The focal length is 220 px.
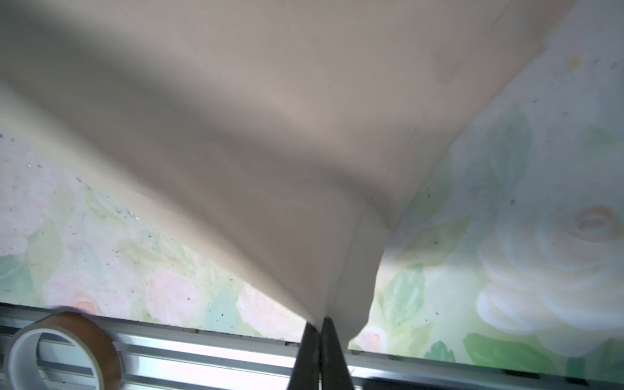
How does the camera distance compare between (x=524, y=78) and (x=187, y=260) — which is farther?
(x=187, y=260)

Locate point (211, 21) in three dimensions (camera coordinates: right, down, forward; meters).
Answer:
(-0.063, -0.100, 0.130)

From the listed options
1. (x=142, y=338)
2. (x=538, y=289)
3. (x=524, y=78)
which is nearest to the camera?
(x=524, y=78)

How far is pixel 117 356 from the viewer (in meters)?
0.192

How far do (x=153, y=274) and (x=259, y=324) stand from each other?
0.306 ft

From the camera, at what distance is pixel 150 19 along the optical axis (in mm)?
131

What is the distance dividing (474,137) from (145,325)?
0.938ft

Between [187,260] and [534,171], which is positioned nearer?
[534,171]

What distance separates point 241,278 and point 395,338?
0.405 feet

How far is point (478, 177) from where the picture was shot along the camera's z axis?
0.458ft

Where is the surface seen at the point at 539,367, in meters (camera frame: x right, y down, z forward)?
(0.162, 0.112, 0.159)

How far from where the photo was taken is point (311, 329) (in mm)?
86

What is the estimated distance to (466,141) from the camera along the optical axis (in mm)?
136

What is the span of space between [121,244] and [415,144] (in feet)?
0.755

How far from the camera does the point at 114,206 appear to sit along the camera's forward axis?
0.168 metres

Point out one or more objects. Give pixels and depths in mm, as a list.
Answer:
- metal rail (202,351): 184 mm
- tape roll (98,337): 185 mm

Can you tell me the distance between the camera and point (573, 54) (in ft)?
0.401

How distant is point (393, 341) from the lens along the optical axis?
6.58 inches
